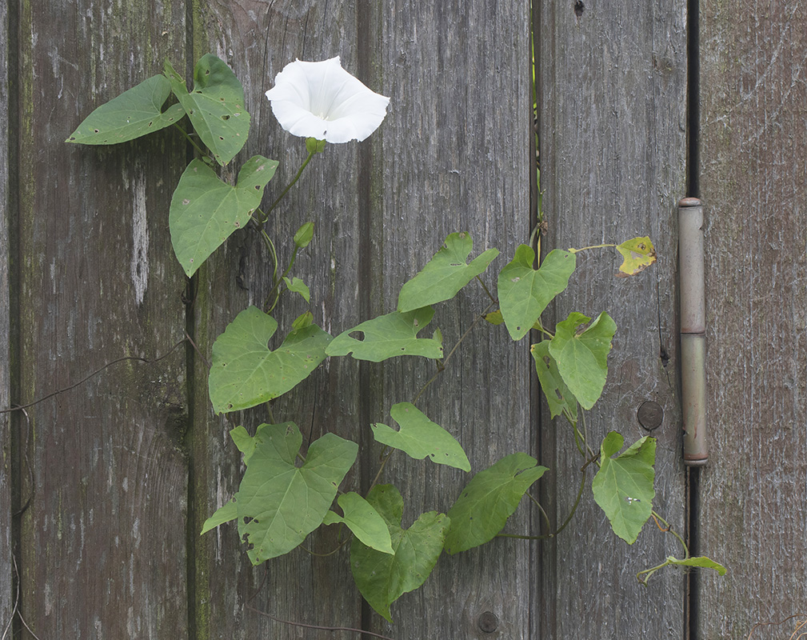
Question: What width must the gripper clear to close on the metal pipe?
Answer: I'd estimate 1.2 cm.

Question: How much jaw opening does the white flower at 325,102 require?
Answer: I'd put it at 5.7 cm.

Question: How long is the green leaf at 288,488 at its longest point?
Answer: It comes to about 6.9 cm.

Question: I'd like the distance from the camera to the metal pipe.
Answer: The metal pipe sits about 42.6 cm away.

